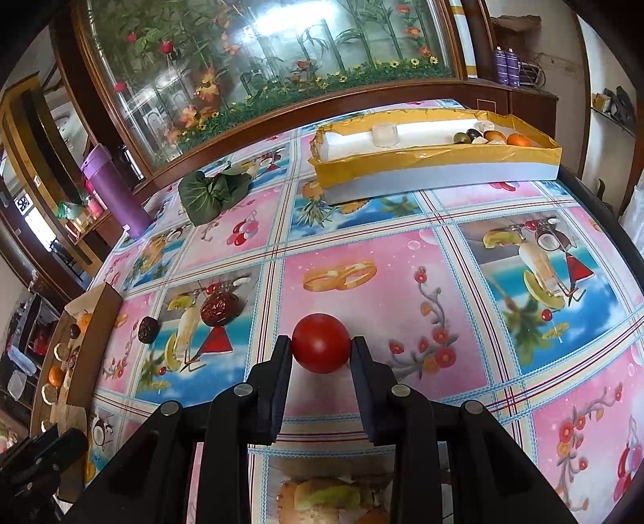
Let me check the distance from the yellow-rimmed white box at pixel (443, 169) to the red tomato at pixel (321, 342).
About 190 millimeters.

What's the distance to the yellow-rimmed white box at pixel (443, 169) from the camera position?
It's 191 millimeters away.

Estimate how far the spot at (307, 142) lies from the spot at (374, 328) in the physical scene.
358 millimeters

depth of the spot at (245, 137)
Close to 1036 millimeters.

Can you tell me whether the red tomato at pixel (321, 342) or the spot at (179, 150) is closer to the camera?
The closer one is the red tomato at pixel (321, 342).

